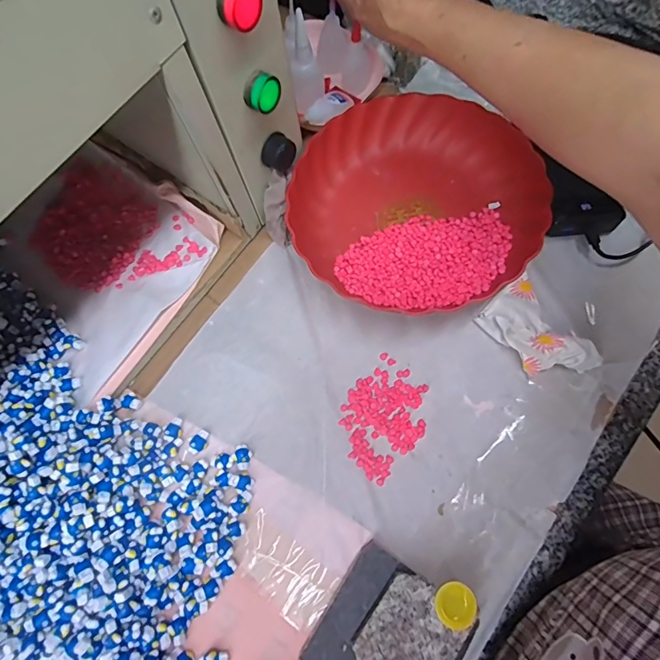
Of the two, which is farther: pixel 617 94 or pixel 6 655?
pixel 6 655

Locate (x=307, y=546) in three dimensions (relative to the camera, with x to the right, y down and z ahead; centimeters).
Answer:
(-1.9, 18.3, 36.0)

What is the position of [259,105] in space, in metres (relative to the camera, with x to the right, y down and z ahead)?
(-0.054, -0.174, 0.332)

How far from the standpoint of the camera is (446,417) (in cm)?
38.5

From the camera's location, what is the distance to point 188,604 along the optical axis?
1.129 ft

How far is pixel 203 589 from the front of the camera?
348 millimetres

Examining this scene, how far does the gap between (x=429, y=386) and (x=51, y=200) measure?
0.462 m

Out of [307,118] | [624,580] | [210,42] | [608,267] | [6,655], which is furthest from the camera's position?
[307,118]

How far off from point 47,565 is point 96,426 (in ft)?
0.369

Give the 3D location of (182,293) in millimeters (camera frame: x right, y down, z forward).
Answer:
(-144, -36, 419)

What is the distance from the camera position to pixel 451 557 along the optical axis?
0.350m

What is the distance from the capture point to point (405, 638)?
0.304 meters

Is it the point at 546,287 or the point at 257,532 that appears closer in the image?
the point at 257,532

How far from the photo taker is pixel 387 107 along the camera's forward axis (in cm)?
47.0

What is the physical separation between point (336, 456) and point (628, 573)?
214mm

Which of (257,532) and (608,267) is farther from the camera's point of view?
(608,267)

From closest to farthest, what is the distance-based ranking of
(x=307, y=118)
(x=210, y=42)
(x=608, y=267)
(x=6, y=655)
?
(x=210, y=42) → (x=6, y=655) → (x=608, y=267) → (x=307, y=118)

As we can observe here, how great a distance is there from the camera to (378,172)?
48.6 cm

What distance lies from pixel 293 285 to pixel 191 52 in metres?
0.221

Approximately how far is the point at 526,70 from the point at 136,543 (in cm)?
47.7

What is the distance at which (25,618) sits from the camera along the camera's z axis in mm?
330

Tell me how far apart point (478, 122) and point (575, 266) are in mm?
179

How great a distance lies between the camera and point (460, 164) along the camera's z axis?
1.528ft
